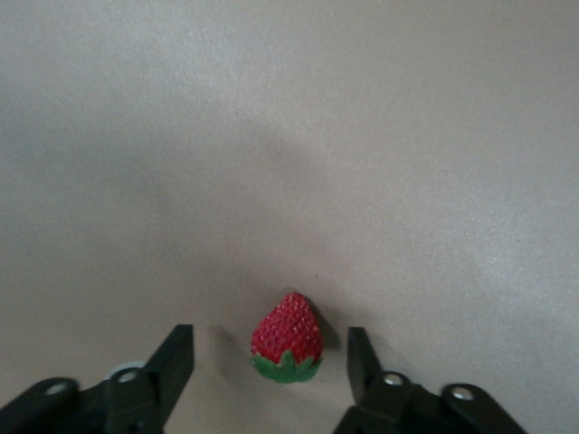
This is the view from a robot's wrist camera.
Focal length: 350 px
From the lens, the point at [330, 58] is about 15 centimetres away.
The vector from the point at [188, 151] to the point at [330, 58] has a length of 8 centimetres.
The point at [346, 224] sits 16 centimetres from the camera.
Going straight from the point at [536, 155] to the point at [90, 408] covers 19 centimetres.
